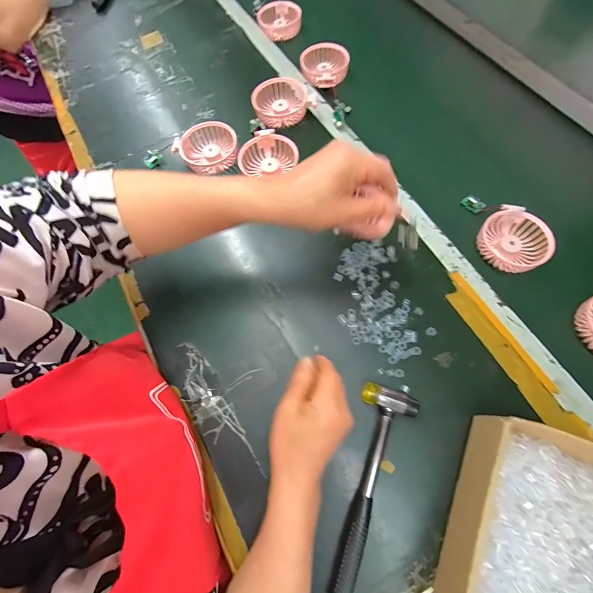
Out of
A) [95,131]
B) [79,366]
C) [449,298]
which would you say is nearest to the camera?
[79,366]

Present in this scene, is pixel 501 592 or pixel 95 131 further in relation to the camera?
pixel 95 131

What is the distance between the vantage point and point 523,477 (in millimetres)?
299

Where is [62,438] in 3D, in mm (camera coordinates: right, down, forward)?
(-157, 95, 204)

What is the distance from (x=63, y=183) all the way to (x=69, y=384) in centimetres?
18.2

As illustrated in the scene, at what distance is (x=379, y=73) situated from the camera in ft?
2.857

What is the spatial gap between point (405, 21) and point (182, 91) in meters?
0.605

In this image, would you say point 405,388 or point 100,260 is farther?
point 405,388

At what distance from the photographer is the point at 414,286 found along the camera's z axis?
40.5 cm

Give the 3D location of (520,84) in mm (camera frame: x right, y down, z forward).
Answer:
(448, -423, 609)

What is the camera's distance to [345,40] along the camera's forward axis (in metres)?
0.930

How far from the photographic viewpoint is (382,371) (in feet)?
1.224

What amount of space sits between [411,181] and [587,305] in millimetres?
611

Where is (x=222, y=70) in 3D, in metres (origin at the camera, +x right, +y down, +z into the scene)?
(-0.142, -0.437, 0.590)

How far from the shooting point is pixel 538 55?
2.543ft

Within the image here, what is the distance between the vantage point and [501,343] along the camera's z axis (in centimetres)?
37.4

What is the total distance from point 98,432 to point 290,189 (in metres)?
0.251

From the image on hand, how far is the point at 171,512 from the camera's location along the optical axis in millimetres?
255

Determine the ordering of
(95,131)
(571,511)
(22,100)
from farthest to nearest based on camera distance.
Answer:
(22,100), (95,131), (571,511)

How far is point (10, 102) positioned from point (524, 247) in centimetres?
111.1

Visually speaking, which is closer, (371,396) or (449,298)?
(371,396)

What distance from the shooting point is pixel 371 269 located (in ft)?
1.377

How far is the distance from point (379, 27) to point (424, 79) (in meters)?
0.207
